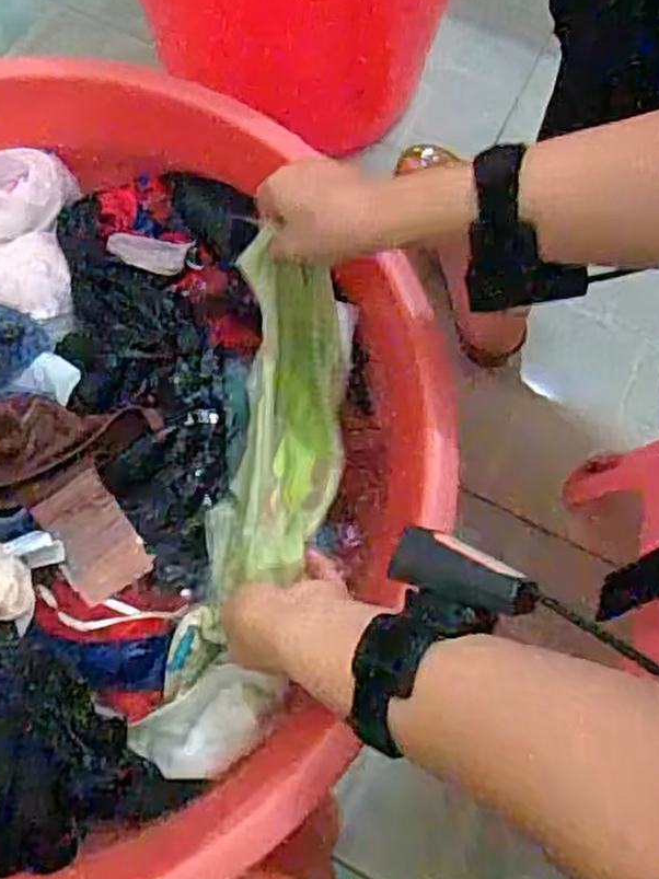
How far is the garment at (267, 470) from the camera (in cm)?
54.7
